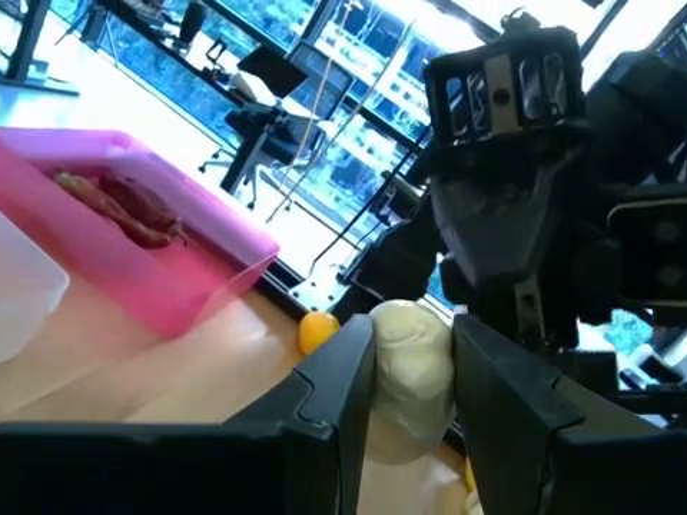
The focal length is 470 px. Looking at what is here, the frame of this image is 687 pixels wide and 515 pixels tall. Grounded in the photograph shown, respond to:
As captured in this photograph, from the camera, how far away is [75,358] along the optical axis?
14.30 inches

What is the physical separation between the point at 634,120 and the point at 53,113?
305.7 centimetres

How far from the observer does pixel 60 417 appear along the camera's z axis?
31.9 cm

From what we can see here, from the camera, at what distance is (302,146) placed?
2.514 meters

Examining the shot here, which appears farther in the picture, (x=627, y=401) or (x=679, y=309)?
(x=627, y=401)

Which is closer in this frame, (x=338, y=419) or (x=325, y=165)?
(x=338, y=419)

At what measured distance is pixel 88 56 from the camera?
3.559 m

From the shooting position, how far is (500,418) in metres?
0.076

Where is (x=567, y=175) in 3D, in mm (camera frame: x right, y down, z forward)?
(84, -31, 168)

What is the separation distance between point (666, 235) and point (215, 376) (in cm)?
37.1

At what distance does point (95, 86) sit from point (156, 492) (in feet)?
12.462

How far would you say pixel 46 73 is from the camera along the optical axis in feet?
9.721

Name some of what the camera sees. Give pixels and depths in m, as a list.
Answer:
- whitish garlic bulb [410,375]: 0.100 m

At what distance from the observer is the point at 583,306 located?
0.186m

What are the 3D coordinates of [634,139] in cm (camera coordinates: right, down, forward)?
(14.3, -5.8, 21.9)

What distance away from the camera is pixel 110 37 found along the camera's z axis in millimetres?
3511

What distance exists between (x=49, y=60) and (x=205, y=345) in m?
3.504

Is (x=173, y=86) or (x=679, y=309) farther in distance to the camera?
(x=173, y=86)
